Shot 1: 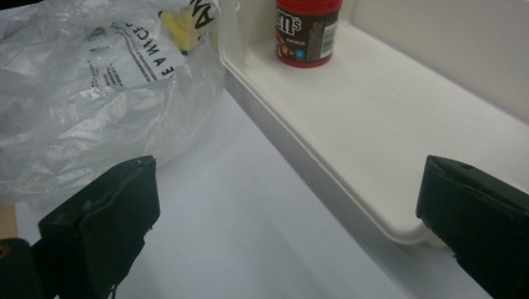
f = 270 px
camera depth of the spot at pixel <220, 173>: 0.208m
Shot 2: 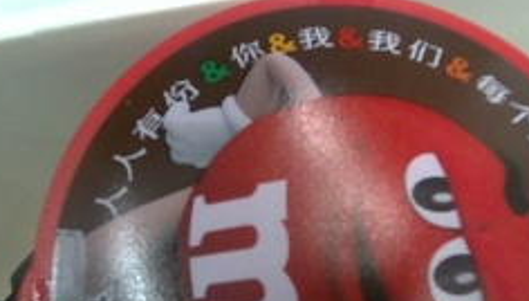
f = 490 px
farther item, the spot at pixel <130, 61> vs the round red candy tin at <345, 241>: the spot at pixel <130, 61>
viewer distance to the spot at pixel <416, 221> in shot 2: 0.047m
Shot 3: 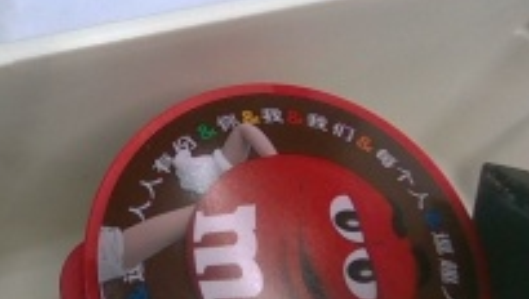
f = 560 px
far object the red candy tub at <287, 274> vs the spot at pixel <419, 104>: the spot at pixel <419, 104>
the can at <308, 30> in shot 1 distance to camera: 0.258m
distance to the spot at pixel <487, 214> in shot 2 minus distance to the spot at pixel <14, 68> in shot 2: -0.024m
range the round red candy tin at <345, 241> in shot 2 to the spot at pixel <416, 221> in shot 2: 0.007m
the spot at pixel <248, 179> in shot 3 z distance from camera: 0.091m
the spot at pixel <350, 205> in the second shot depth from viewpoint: 0.047m
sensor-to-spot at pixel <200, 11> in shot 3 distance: 0.101m
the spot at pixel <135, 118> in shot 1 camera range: 0.208m
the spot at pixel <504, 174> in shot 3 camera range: 0.090m
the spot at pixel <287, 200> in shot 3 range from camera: 0.091m
